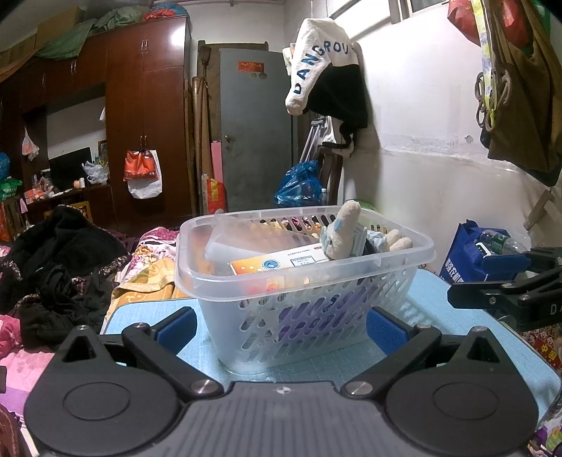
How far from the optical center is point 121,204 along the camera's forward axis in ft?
6.980

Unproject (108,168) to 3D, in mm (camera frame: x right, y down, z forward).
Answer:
(-1689, -792, 2062)

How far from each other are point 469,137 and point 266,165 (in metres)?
2.197

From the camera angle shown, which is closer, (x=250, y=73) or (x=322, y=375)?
(x=322, y=375)

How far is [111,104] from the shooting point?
174.7cm

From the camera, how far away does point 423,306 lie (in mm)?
373

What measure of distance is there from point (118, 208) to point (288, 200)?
1686 millimetres

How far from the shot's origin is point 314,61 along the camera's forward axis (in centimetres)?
101.9

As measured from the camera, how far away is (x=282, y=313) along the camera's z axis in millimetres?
240

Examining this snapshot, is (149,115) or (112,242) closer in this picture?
(112,242)

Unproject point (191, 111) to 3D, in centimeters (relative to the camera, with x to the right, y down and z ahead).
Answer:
(-87.3, -135.0, 220.4)

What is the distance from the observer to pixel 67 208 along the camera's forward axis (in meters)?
1.007

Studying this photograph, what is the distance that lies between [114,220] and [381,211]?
2310 millimetres

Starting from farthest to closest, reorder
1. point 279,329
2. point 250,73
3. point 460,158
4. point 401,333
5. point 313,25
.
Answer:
point 250,73 > point 313,25 > point 460,158 > point 279,329 > point 401,333

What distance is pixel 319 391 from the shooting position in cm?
6.3

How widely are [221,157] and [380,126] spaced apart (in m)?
1.797

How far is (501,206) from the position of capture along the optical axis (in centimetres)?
61.1

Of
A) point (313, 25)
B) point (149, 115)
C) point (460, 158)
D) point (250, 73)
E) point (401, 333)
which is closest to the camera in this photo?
point (401, 333)

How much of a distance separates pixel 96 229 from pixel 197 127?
1.624 metres

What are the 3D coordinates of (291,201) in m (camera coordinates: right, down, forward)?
(0.060, -0.296, 1.598)

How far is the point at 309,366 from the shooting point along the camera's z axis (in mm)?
277

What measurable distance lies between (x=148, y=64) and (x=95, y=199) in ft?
4.495

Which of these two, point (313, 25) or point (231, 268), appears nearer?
point (231, 268)
